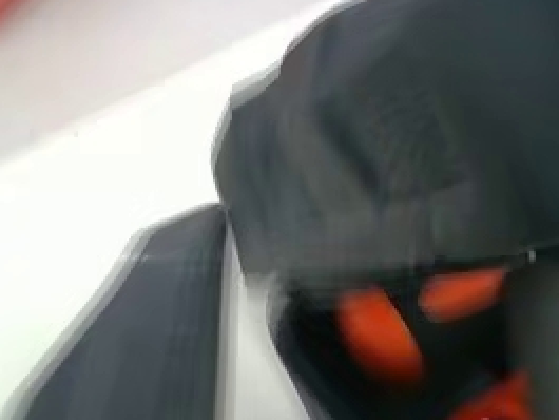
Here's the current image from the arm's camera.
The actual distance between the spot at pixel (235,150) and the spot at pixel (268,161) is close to 1.1 cm.
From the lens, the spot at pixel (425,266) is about 7.2 cm away.
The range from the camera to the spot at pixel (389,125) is 6.7 cm.
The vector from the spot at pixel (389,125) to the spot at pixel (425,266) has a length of 1.3 cm.
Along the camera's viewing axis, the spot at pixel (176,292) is 7.2 cm out.
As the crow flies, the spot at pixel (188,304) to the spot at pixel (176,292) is 0.2 cm.
